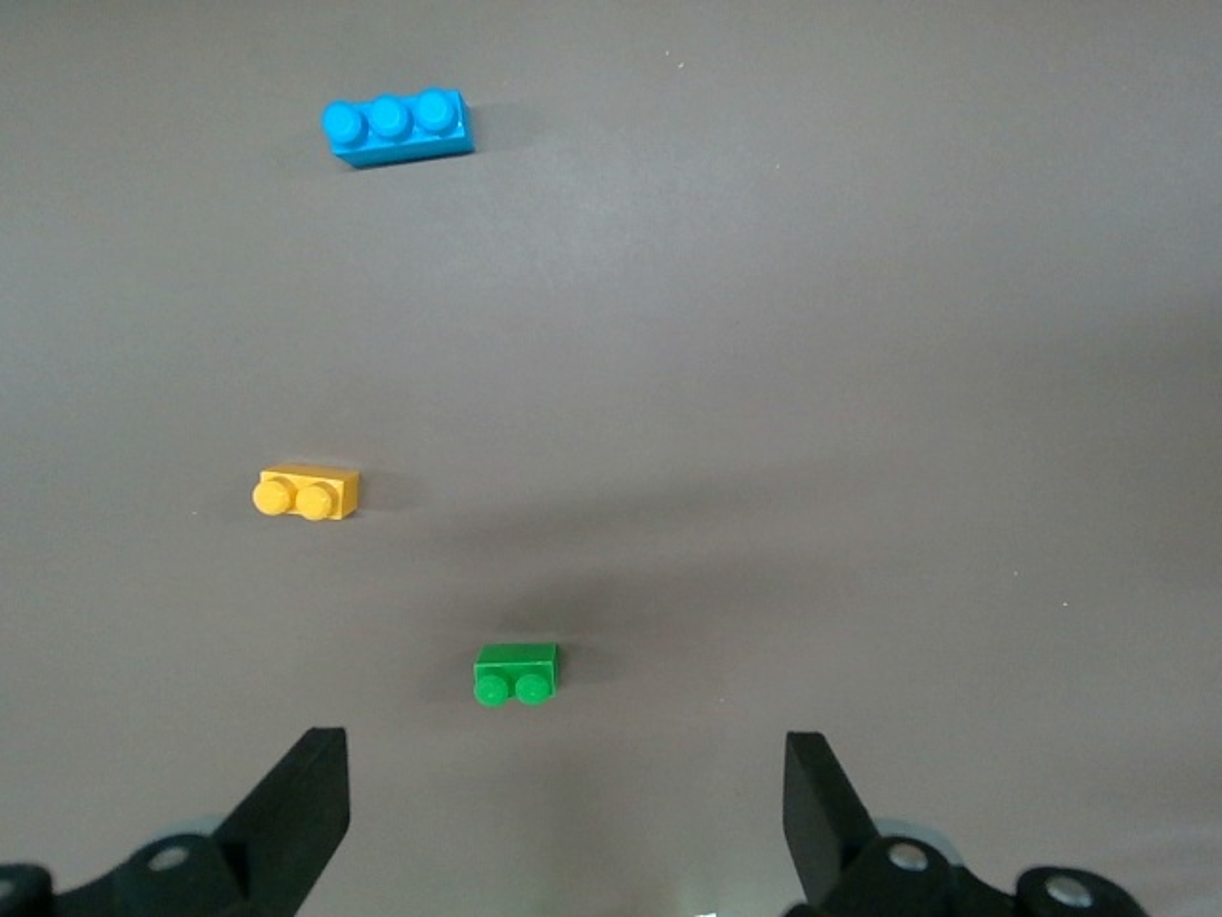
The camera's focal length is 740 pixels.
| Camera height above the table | 58 centimetres. |
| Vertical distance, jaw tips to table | 43 centimetres. |
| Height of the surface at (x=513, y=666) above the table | 3 centimetres. |
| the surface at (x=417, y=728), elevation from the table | 0 centimetres. |
